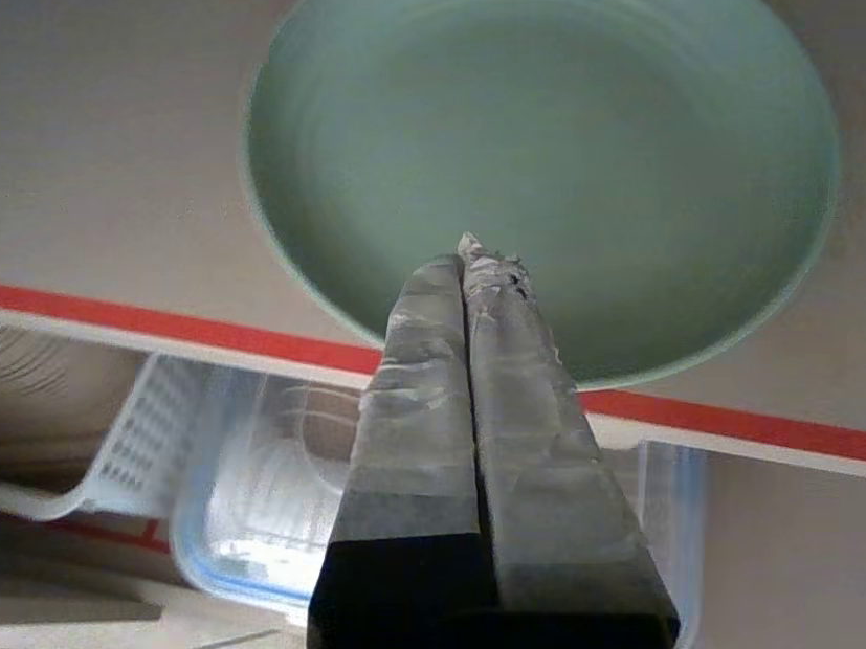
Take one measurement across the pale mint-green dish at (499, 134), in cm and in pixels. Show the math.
Actual size ~ 20.2 cm
Edges: (256, 79), (831, 209)
Size in pixels = sqrt((831 - 256)**2 + (209 - 79)**2) = 590 px
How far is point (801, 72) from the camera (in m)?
0.242
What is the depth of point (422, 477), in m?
0.081
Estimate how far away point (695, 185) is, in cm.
24.8
